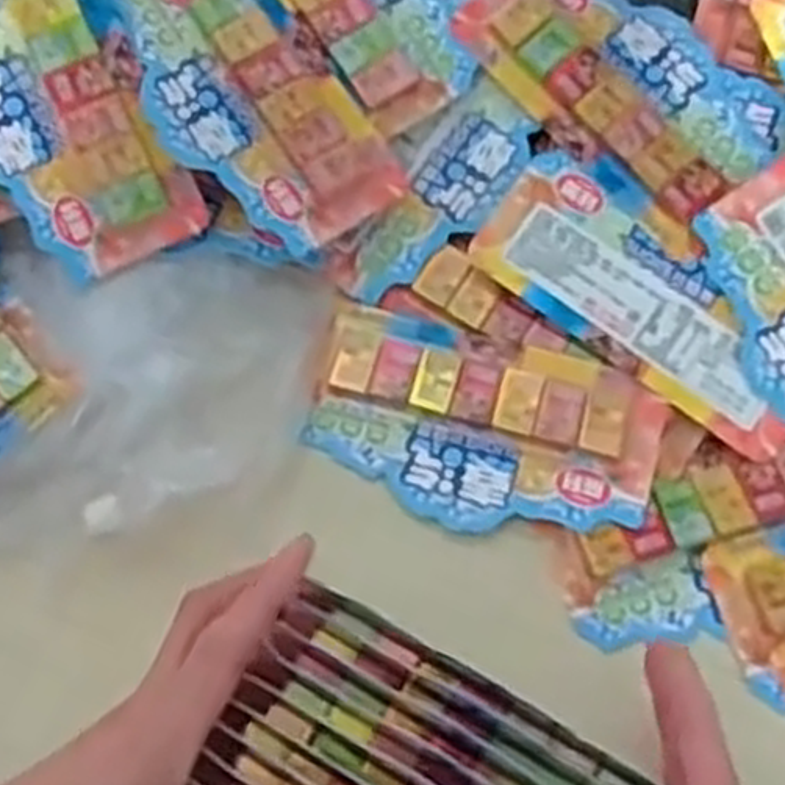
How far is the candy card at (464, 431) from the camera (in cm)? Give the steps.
Opposite edges: (316, 401), (652, 481)
Actual size ≈ 14.0 cm
Apparent size = √((652 − 316)² + (481 − 401)²) = 345 px
Focal length ≈ 1180 px
Depth = focal length × actual size ÷ apparent size = 1180 × 14.0 ÷ 345 = 47.9 cm
